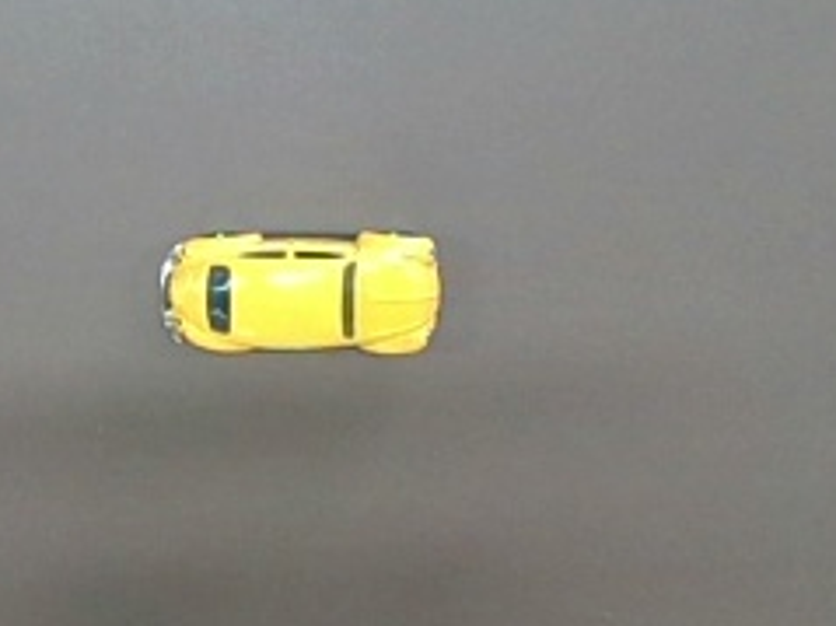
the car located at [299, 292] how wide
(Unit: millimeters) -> Approximately 43 mm.
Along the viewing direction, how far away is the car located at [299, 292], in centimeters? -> About 51.8 cm.
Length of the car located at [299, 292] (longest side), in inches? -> I'd say 4.3 in.
